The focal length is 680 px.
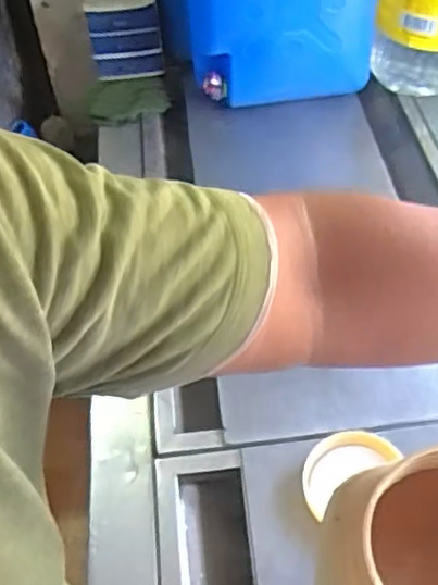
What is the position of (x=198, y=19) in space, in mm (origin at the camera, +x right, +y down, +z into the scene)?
(-35, -474, 1185)

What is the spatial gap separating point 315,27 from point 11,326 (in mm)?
1063

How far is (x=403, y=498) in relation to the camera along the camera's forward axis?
0.43m

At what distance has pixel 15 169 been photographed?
0.783 ft

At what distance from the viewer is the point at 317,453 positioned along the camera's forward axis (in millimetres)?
808

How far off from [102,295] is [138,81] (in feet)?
4.01

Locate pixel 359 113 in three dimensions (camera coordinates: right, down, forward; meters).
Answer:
(0.273, -0.347, 1.313)

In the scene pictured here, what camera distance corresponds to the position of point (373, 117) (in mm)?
1310

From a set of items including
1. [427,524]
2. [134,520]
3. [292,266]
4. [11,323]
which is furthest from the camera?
[134,520]

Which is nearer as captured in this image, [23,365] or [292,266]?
[23,365]

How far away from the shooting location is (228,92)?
4.142ft

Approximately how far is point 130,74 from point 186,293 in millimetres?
1196

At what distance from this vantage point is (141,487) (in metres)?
0.81

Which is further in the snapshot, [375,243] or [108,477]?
[108,477]

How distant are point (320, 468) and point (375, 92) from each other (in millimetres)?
788

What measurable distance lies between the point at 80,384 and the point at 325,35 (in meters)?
1.03

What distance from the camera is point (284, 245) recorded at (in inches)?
13.00

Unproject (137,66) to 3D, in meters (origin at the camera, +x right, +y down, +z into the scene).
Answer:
(-0.160, -0.446, 1.354)

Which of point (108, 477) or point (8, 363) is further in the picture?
point (108, 477)

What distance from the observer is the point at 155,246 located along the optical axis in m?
0.27

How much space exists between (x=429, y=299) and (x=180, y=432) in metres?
0.55

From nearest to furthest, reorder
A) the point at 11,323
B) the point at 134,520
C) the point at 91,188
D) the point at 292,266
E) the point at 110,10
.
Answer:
the point at 11,323 → the point at 91,188 → the point at 292,266 → the point at 134,520 → the point at 110,10

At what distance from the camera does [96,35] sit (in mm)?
1286
